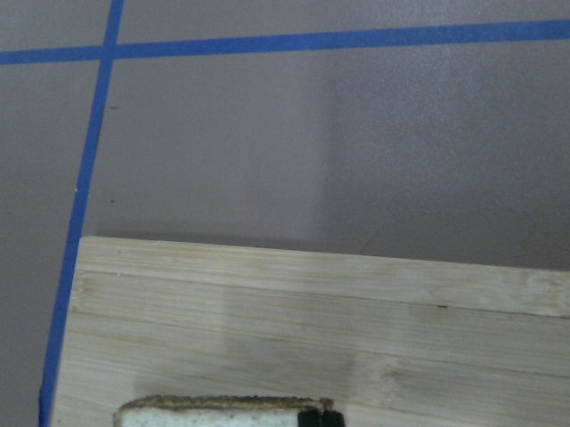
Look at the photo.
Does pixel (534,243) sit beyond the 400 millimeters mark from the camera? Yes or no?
no
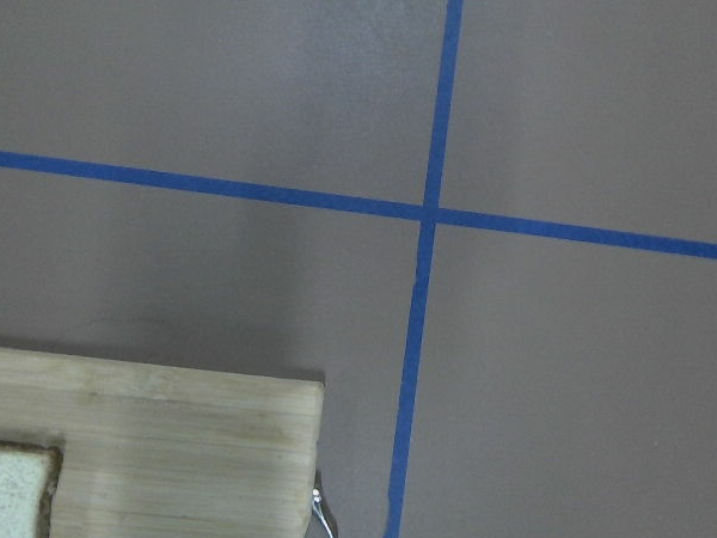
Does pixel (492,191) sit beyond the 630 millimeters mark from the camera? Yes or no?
no
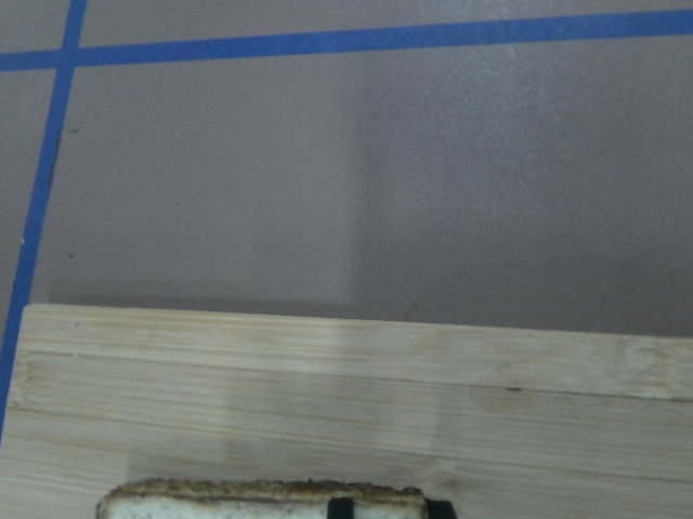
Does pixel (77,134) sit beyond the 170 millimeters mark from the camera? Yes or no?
yes
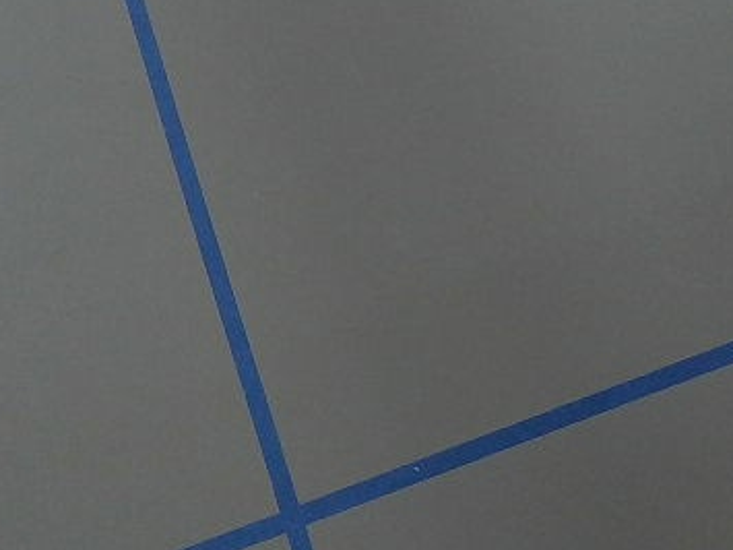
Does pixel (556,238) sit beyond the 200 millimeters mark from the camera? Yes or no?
yes
